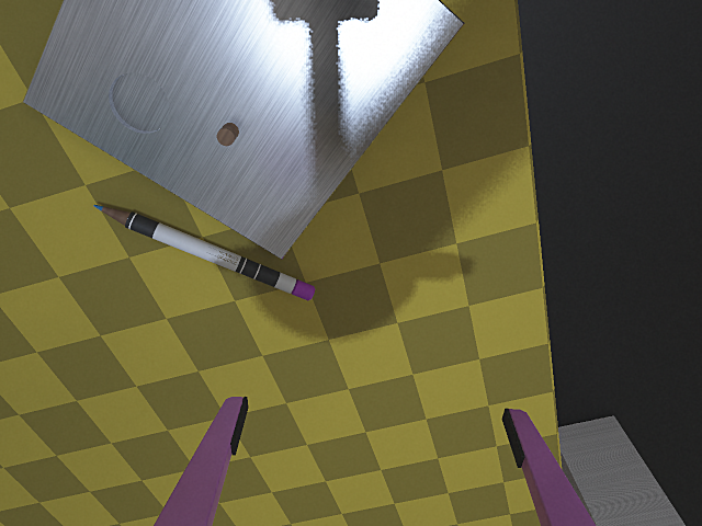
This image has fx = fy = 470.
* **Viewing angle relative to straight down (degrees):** 30
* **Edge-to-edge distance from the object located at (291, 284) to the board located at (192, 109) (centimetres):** 1.1
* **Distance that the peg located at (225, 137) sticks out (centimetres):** 1.0
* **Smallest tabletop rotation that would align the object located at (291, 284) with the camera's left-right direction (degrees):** 27
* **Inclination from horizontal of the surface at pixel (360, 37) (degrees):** 0
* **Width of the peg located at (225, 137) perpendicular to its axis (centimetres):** 0.7
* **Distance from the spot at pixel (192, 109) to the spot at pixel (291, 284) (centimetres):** 9.2
